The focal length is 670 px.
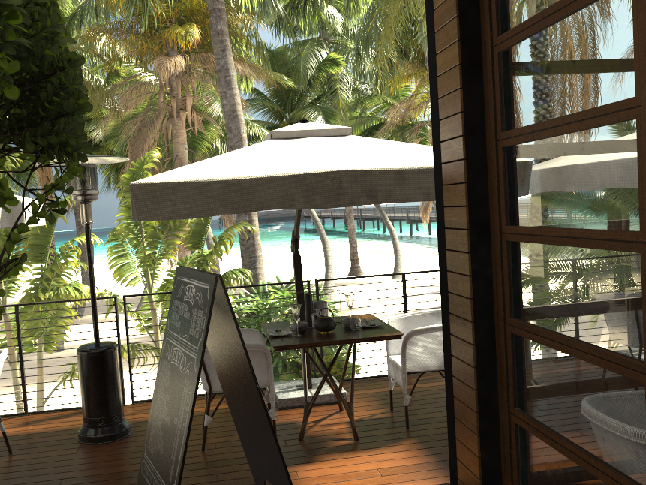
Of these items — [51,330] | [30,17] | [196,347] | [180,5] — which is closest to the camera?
[30,17]

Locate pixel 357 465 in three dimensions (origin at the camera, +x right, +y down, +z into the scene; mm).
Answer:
(222, 1434, 4284)

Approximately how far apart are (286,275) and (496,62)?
121 ft

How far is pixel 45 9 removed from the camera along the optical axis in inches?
40.2

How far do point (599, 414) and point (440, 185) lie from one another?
1.54 m

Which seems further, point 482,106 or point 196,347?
point 482,106

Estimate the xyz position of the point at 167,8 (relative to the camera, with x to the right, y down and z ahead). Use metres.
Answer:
(-4.48, -6.73, 19.09)

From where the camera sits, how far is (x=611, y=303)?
246cm

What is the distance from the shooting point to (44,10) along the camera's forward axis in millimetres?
1017

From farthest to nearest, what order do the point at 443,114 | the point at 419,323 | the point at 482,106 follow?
the point at 419,323 > the point at 443,114 > the point at 482,106

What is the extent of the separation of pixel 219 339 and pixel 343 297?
2341 cm

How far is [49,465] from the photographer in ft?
15.0

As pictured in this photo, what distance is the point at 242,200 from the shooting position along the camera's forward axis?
3.77 metres

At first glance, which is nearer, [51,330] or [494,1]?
[494,1]

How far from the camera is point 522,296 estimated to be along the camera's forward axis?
3.15 metres

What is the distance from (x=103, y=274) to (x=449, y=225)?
48.8m

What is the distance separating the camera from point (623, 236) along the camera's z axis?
2355 mm

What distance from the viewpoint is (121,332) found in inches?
862

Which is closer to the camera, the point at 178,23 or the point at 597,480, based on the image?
the point at 597,480

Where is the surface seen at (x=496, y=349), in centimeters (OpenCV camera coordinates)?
(89, 55, 342)

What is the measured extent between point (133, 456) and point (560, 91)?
3683mm

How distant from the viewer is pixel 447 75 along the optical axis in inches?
137

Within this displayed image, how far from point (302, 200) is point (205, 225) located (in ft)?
23.8
